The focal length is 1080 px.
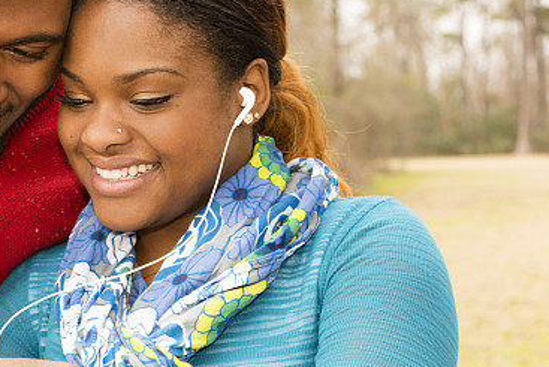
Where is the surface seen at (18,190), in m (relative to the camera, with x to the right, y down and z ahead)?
(-0.48, 0.01, 2.06)

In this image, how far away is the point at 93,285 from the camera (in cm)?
190

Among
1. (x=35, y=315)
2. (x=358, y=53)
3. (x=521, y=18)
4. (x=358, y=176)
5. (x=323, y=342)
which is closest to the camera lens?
(x=323, y=342)

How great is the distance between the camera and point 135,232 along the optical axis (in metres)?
2.01

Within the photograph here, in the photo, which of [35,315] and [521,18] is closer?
[35,315]

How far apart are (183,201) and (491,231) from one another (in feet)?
52.2

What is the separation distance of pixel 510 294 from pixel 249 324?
400 inches

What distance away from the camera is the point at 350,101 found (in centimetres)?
2368

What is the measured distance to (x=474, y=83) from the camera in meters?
44.9

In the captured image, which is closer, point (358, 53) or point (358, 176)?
point (358, 176)

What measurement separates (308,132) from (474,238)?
14.7 meters

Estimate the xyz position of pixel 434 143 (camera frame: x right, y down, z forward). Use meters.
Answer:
(5.91, -1.49, 39.91)

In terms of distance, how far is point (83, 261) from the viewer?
1.95m

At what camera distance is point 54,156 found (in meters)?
2.14

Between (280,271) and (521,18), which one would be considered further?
(521,18)

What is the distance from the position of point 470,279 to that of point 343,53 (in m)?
12.9

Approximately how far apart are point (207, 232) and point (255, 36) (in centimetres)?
36

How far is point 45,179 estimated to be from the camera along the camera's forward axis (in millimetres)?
2114

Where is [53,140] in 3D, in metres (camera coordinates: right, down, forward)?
(-0.43, -0.08, 2.12)

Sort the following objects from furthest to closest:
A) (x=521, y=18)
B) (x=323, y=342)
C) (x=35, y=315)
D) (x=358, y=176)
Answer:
(x=521, y=18)
(x=358, y=176)
(x=35, y=315)
(x=323, y=342)

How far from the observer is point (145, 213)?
188 centimetres

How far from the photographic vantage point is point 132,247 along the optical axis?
6.44 ft

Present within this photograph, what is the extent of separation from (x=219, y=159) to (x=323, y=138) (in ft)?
1.08
